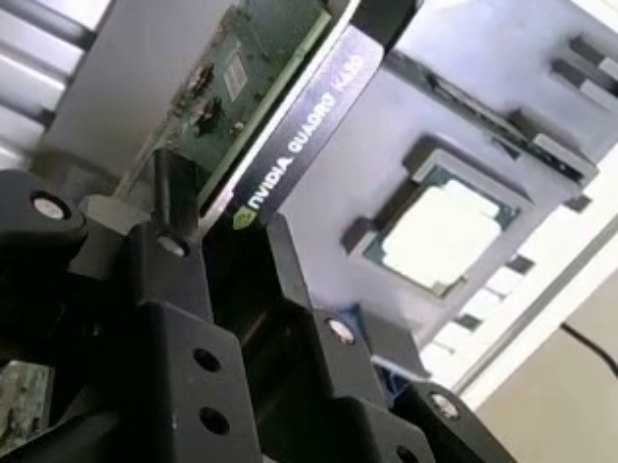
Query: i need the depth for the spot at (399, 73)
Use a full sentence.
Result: By my estimate, the spot at (399, 73) is 329 mm from the camera.
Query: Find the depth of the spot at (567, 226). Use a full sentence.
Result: The range from the camera to the spot at (567, 226) is 389 mm.
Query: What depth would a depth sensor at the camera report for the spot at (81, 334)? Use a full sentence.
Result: By my estimate, the spot at (81, 334) is 104 mm from the camera.
